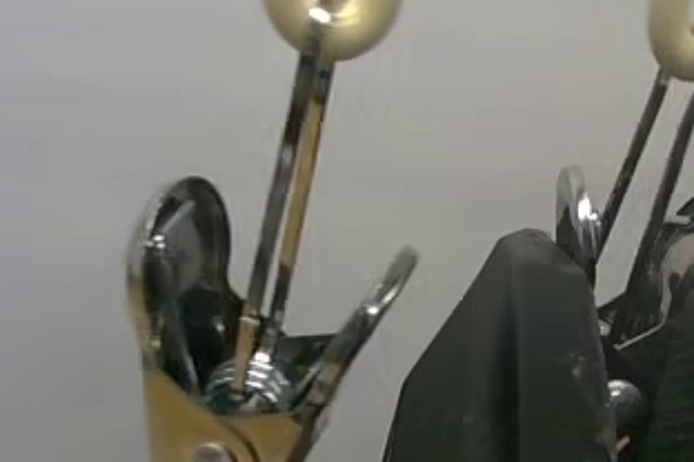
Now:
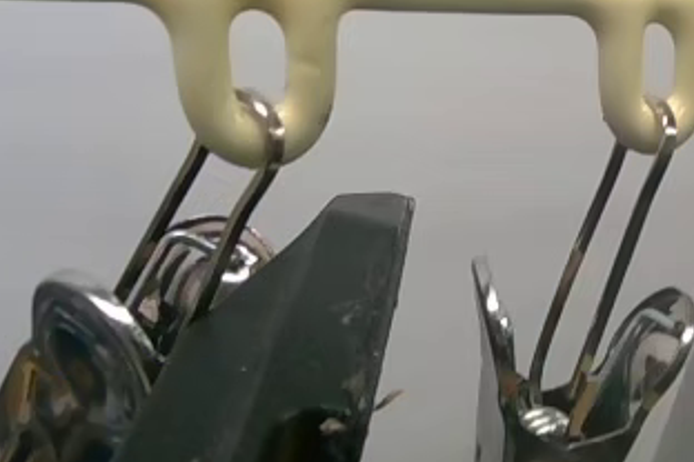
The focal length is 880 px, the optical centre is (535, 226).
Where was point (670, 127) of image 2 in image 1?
moved
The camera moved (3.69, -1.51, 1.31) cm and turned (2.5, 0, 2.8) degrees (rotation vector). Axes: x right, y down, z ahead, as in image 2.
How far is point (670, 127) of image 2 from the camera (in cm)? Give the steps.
Match in image 1: it moved, so can't triangulate
Depth by eye: about 11.7 cm
